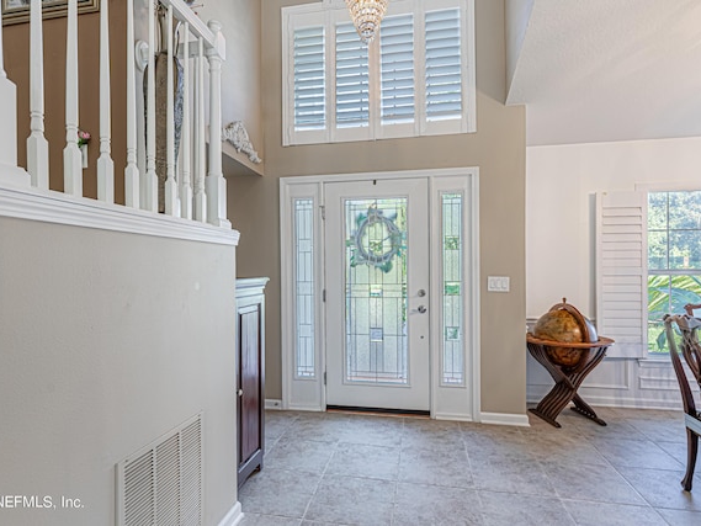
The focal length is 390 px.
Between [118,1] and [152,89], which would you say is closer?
[152,89]

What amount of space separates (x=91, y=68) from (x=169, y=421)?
1802mm

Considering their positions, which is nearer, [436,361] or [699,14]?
[699,14]

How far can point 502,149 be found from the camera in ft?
11.0

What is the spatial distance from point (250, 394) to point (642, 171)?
158 inches

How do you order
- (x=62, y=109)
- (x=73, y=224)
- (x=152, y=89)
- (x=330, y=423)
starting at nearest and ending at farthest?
1. (x=73, y=224)
2. (x=152, y=89)
3. (x=62, y=109)
4. (x=330, y=423)

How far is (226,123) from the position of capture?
2.91 m

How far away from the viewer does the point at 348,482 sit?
7.86 ft

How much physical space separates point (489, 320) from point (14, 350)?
3156 mm

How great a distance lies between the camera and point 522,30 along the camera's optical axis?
97.8 inches

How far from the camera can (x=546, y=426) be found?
10.8ft

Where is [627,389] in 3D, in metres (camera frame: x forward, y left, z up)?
(3.82, -2.62, -1.20)

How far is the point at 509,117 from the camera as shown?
10.9 feet

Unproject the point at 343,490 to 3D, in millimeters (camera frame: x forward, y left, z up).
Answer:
(2301, 45, -1331)

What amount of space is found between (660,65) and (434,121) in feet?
5.04

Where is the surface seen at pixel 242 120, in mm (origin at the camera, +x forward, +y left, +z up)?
(3193, 888, 1168)

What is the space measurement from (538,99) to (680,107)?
44.2 inches

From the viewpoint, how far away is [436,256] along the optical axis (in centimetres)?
346

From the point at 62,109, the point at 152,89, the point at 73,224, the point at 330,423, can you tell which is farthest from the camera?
the point at 330,423

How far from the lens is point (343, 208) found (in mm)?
3603

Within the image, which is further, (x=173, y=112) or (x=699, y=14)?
(x=699, y=14)

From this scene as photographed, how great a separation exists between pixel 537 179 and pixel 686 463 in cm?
252

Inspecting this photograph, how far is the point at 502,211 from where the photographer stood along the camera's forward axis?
3.35 m
